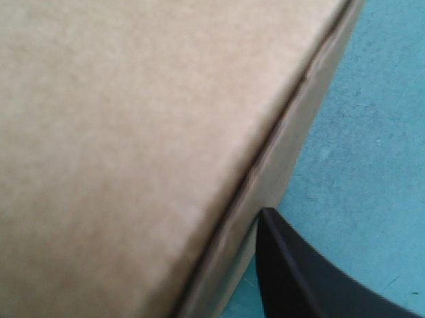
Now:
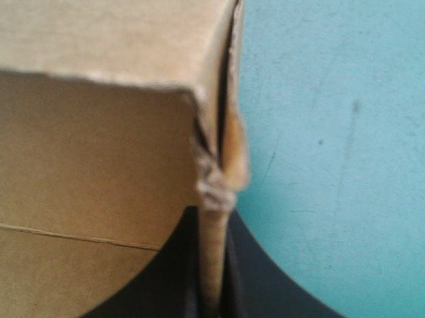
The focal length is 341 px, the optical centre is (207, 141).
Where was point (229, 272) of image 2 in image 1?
on the gripper
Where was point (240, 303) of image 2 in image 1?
on the gripper
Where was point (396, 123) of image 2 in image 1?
out of view
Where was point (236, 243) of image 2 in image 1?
on the gripper
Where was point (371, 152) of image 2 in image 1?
out of view
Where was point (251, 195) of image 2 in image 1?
out of view
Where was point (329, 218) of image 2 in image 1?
out of view
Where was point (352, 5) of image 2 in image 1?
out of view
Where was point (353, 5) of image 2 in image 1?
out of view
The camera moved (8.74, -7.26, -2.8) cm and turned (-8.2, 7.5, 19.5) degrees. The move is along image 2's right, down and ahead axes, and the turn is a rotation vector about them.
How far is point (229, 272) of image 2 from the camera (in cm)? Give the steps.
In image 1: it moves with the camera, so can't triangulate
Depth ≈ 8.0 cm
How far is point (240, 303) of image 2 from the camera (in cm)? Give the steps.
In image 1: it moves with the camera, so can't triangulate
Depth ≈ 6.6 cm
